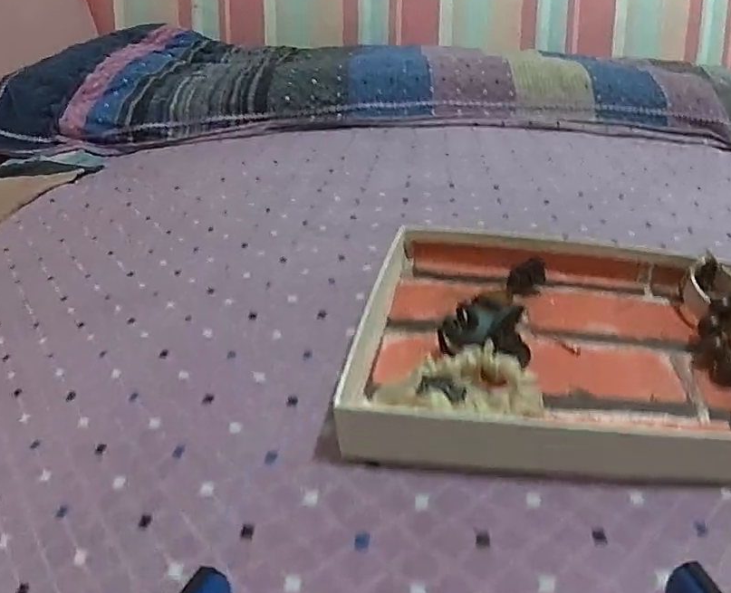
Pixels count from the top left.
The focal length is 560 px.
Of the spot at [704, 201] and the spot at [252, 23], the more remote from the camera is the spot at [252, 23].
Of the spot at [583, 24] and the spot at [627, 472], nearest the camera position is the spot at [627, 472].
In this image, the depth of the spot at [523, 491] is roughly ten inches.
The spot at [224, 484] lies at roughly ten inches from the camera.
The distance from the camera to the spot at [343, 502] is ten inches.
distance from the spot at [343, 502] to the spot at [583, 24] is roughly sixty-eight inches
